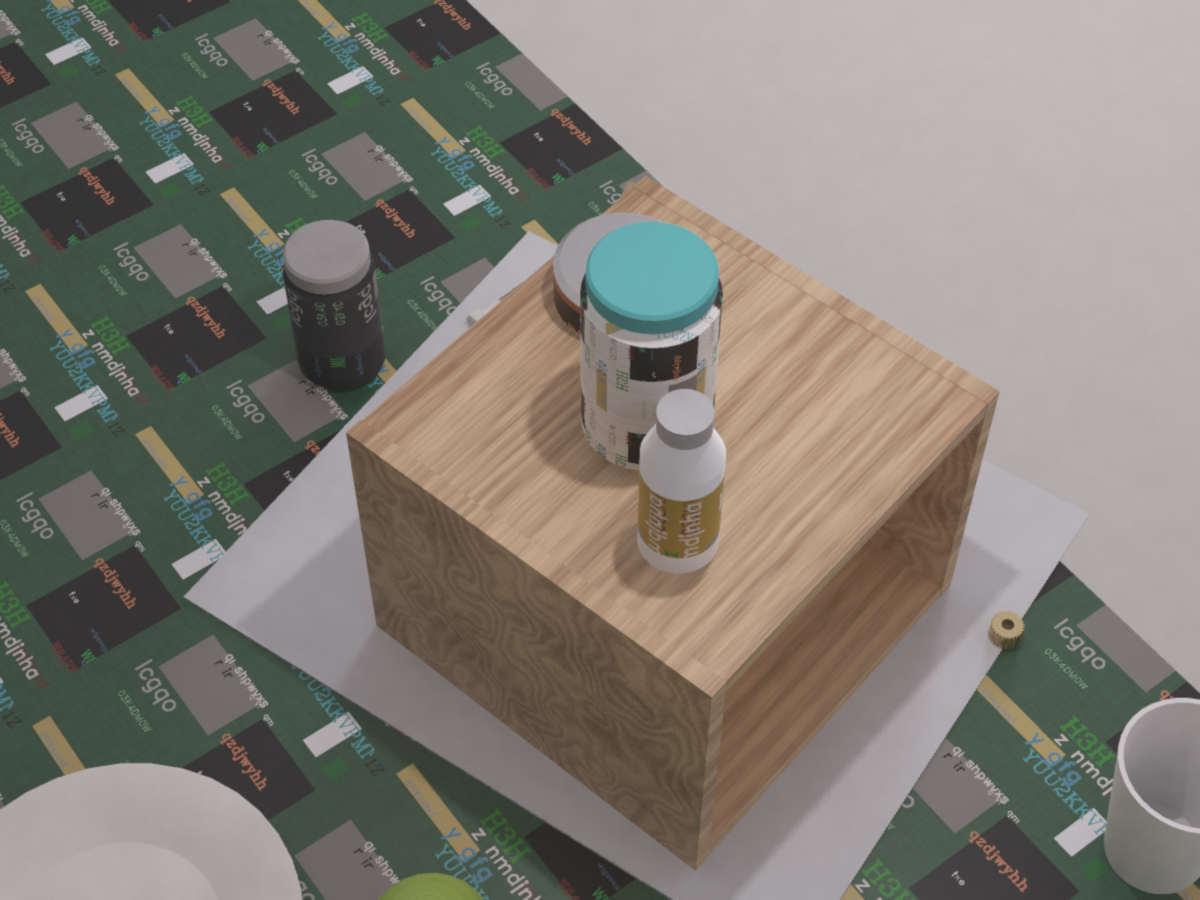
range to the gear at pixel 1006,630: 4.4 feet
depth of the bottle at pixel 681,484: 3.5 feet
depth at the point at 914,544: 4.5 feet
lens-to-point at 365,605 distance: 4.5 feet
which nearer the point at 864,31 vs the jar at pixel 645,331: the jar at pixel 645,331
